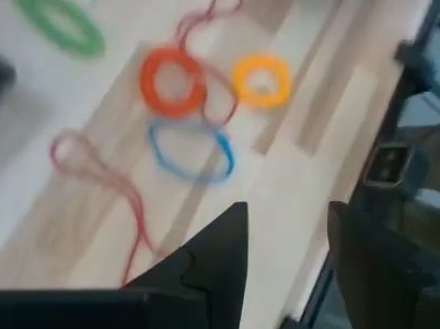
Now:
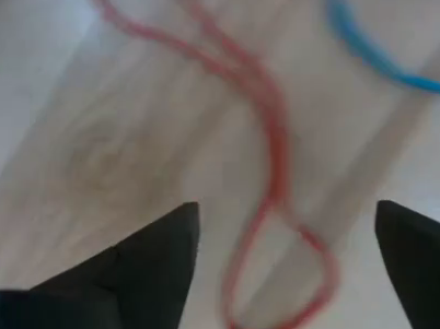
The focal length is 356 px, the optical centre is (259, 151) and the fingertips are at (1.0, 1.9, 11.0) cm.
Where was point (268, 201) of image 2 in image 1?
[138, 240]
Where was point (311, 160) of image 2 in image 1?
[156, 219]
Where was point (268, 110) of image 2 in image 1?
[134, 200]
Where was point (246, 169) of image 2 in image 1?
[126, 227]
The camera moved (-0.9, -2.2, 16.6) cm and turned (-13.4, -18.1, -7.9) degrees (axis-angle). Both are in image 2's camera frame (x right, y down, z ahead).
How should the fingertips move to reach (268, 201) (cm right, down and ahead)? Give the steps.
Same point in image 1: (138, 240)
Lens distortion: small
Corrected for the turn = (138, 240) rotated by (13.4, 18.1, 7.9) degrees = (252, 144)
Disparity in y = 144 - 201 = -57 px
Pixels from centre = 144 - 151 = -7 px
Depth = (focal length · move down - pixels from centre · move ahead) / disparity = (356 · (-2.2) - (-7) · 16.6) / (-57) = (-783.2 - (-116.2)) / (-57) = -667 / (-57) = 11.7 cm
Right of the camera = (x - centre x) · depth / focal length = (268 - 259) · 11.7 / 356 = 0.3 cm
Down from the camera = (y - centre y) · depth / focal length = (201 - 151) · 11.7 / 356 = 1.6 cm
From the fingertips = (right, down, depth) - fingertips = (0.3, 1.6, 11.7) - (1.0, 1.9, 11.0) = (-0.7, -0.3, 0.7) cm
Between the fingers? maybe
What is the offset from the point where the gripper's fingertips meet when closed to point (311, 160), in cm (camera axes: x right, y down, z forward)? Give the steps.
Same point in image 1: (156, 219)
Lens distortion: small
Corrected for the turn = (156, 219) rotated by (13.4, 18.1, 7.9) degrees = (270, 127)
Disparity in x = 270 - 311 = -41 px
Pixels from centre = 270 - 259 = 11 px
Depth = (focal length · move right - pixels from centre · move ahead) / disparity = (356 · (-0.9) - 11 · 16.6) / (-41) = (-320.4 - 182.6) / (-41) = -503 / (-41) = 12.3 cm
Right of the camera = (x - centre x) · depth / focal length = (311 - 259) · 12.3 / 356 = 1.8 cm
Down from the camera = (y - centre y) · depth / focal length = (160 - 151) · 12.3 / 356 = 0.3 cm
From the fingertips = (right, down, depth) - fingertips = (1.8, 0.3, 12.3) - (1.0, 1.9, 11.0) = (0.8, -1.6, 1.3) cm
Between the fingers? no
